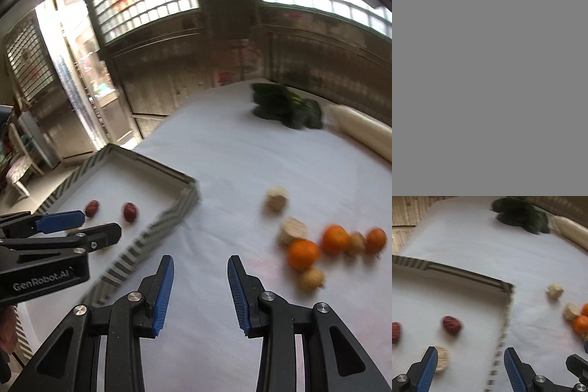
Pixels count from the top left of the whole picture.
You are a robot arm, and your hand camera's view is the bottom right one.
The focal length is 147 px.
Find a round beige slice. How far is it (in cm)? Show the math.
Position in the image: (442, 359)
Opposite edges: (442, 371), (442, 346)
Span in pixels = 371 - 346 = 25 px
Actual span ≈ 2.7 cm
Distance from the camera = focal length × actual span / span in pixels = 147 × 2.7 / 25 = 15.9 cm
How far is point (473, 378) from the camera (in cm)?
16.0
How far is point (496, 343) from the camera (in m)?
0.180
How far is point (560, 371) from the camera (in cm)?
17.0
